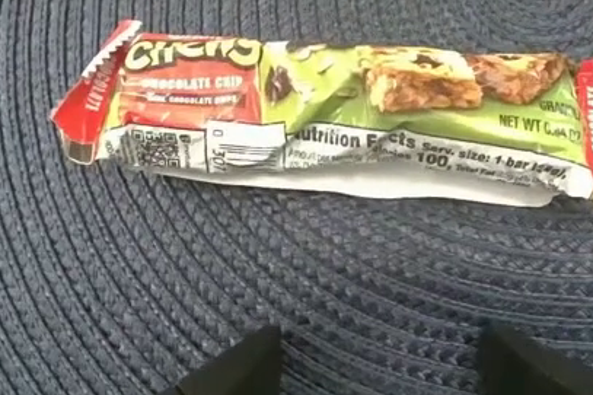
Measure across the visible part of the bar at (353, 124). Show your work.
True size: about 3.3 cm
Opposite edges: (349, 194), (358, 46)
Size in pixels = sqrt((358 - 349)^2 + (194 - 46)^2) = 148 px
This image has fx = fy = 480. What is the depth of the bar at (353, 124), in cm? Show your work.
Depth = focal length * true size / size in pixels = 480 * 3.3 / 148 = 10.7 cm
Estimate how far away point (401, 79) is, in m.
0.10
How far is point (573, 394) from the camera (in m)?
0.07
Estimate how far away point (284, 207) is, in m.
0.12
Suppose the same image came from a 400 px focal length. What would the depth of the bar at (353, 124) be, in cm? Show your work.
Depth = focal length * true size / size in pixels = 400 * 3.3 / 148 = 8.9 cm
